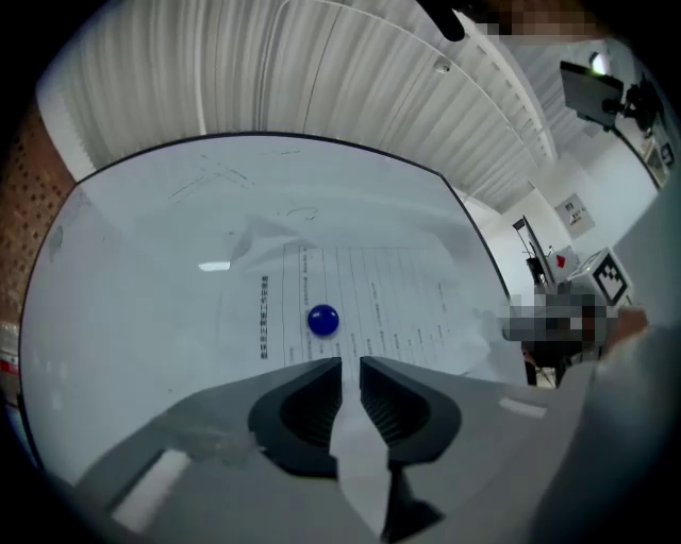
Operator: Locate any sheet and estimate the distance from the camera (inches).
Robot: (362, 298), 7.0 inches
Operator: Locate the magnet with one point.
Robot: (322, 320)
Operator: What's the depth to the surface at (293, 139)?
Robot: Estimated at 11.3 inches.
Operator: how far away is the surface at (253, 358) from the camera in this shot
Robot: It's 4.9 inches away.
